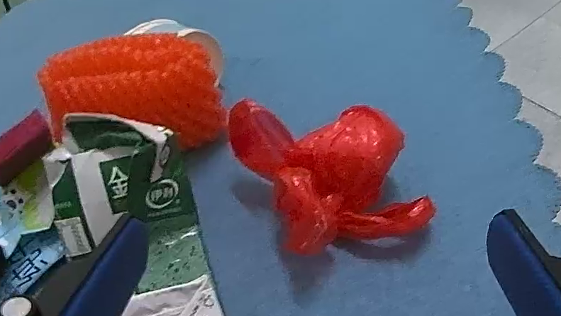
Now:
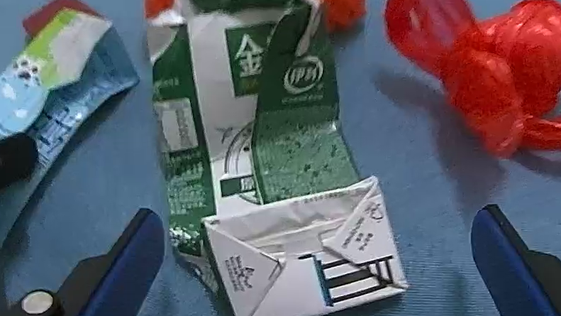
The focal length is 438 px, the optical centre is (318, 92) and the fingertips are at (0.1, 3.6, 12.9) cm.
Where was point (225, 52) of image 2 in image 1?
[101, 180]
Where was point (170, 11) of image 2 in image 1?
[61, 148]
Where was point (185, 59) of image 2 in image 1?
[73, 187]
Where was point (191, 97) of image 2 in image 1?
[81, 216]
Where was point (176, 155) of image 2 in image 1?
[76, 259]
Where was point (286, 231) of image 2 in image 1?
out of view
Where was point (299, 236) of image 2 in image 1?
out of view
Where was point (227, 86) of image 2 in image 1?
[105, 206]
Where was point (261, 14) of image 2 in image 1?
[124, 150]
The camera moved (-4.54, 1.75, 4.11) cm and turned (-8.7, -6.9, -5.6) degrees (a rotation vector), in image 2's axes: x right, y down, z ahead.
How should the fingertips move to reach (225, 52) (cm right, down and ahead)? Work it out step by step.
Match in image 1: (101, 180)
Lens distortion: too large to triangulate
Depth: about 14.9 cm
Right of the camera = (x - centre x) * depth / focal length = (225 - 318) * 14.9 / 438 = -3.2 cm
Down from the camera = (y - centre y) * depth / focal length = (52 - 92) * 14.9 / 438 = -1.4 cm
Offset = (right, down, depth) - fingertips = (-3.2, -1.4, 14.9) - (0.1, 3.6, 12.9) = (-3.3, -5.0, 2.0) cm
Between the fingers? no
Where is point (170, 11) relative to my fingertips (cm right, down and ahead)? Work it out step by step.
Match in image 1: (61, 148)
Lens distortion: too large to triangulate
Depth: about 15.2 cm
Right of the camera: about -5.4 cm
Down from the camera: about -3.0 cm
Offset = (right, down, depth) - fingertips = (-5.4, -3.0, 15.2) - (0.1, 3.6, 12.9) = (-5.5, -6.6, 2.3) cm
Between the fingers? no
